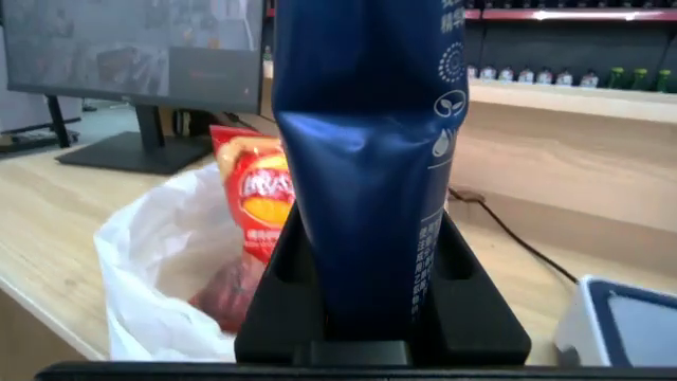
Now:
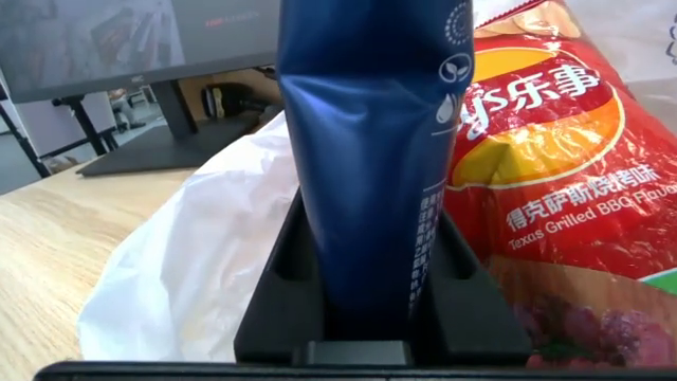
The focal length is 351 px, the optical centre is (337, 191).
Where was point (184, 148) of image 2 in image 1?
[151, 157]
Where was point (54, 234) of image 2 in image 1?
[39, 204]
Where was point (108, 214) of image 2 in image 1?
[85, 197]
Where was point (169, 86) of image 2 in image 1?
[150, 107]
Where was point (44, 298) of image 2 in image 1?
[42, 246]
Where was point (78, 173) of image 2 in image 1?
[55, 159]
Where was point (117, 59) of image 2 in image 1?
[114, 80]
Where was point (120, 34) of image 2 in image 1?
[121, 63]
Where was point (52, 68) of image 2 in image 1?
[54, 72]
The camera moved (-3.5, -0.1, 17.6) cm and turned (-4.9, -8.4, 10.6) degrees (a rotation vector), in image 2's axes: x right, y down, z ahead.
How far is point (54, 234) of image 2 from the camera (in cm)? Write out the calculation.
In image 1: (39, 204)
Lens distortion: small
With the camera's turn undone = (39, 204) rotated by (4.9, 8.4, -10.6) degrees = (123, 219)
Disparity in x = 123 - 54 = 69 px
Pixels from centre = 123 - 337 = -214 px
Depth = (focal length * move right - pixels from centre * move ahead) / disparity = (351 * (-3.5) - (-214) * 17.6) / 69 = (-1228.5 - (-3766.4)) / 69 = 2537.9 / 69 = 36.8 cm
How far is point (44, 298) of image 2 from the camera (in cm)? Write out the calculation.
In image 1: (42, 246)
Lens distortion: small
With the camera's turn undone = (42, 246) rotated by (4.9, 8.4, -10.6) degrees = (134, 255)
Disparity in x = 134 - 44 = 90 px
Pixels from centre = 134 - 337 = -203 px
Depth = (focal length * move right - pixels from centre * move ahead) / disparity = (351 * (-3.5) - (-203) * 17.6) / 90 = (-1228.5 - (-3572.8)) / 90 = 2344.3 / 90 = 26.0 cm
